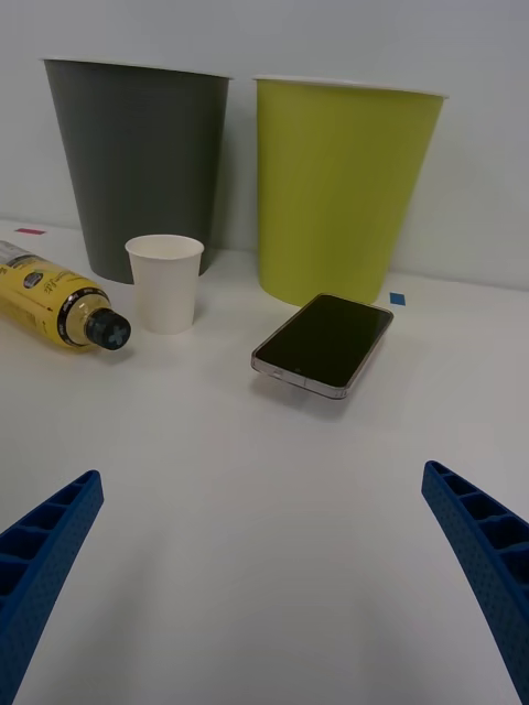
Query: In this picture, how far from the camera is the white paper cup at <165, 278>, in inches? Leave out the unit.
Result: 15.4
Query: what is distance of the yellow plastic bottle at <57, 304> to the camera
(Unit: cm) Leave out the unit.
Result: 35.6
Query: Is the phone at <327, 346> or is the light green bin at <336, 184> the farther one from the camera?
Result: light green bin
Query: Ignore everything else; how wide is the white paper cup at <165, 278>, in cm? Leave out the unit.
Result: 5.7
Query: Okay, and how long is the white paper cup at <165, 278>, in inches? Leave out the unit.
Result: 3.9
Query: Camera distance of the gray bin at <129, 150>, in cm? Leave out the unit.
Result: 44.2
